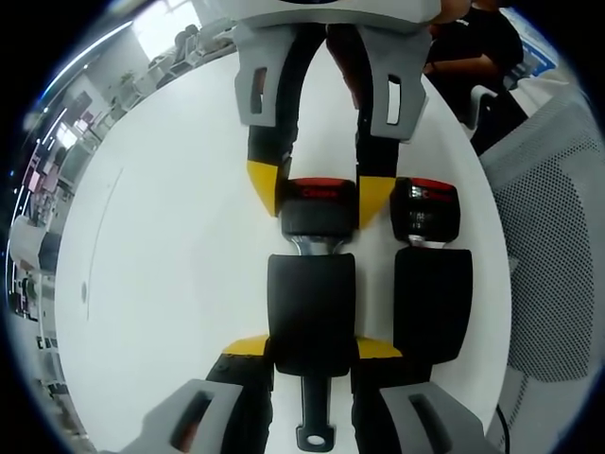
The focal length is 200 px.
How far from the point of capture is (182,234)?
167mm

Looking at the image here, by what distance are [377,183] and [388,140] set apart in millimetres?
26

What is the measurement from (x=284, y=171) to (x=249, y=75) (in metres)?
0.067

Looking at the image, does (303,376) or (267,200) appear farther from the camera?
(267,200)

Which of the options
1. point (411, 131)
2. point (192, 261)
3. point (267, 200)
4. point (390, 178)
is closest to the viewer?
point (411, 131)

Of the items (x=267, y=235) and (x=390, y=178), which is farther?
(x=267, y=235)

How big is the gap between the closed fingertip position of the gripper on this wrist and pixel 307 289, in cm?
3.3

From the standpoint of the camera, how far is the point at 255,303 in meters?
0.141

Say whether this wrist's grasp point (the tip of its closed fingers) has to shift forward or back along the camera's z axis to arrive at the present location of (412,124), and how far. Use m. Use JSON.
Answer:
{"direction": "back", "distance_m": 0.035}

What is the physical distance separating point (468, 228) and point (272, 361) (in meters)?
0.185

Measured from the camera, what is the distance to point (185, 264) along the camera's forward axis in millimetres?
157

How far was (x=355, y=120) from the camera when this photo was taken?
0.608 feet

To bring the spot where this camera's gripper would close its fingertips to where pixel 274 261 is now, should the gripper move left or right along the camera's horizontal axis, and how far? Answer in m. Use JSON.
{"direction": "left", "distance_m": 0.024}

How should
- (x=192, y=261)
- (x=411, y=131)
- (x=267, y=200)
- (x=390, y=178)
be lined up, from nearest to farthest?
(x=411, y=131), (x=390, y=178), (x=267, y=200), (x=192, y=261)

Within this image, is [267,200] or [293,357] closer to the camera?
[293,357]

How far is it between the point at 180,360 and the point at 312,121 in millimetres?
275

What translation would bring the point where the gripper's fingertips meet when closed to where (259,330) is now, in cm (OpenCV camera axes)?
(-4.1, 0.9, 1.9)

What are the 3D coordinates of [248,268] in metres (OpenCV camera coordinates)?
(-0.048, 0.022, 0.150)

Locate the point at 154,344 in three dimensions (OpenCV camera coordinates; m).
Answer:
(-0.157, 0.106, 0.136)

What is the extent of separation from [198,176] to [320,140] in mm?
136

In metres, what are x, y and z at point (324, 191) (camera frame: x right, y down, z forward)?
(0.010, -0.033, 0.132)

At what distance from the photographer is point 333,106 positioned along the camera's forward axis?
19.7cm

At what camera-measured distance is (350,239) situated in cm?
14.0

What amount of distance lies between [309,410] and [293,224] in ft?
0.399

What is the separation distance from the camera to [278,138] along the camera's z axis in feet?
0.346

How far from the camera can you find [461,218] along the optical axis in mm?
142

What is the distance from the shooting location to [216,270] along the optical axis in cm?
15.2
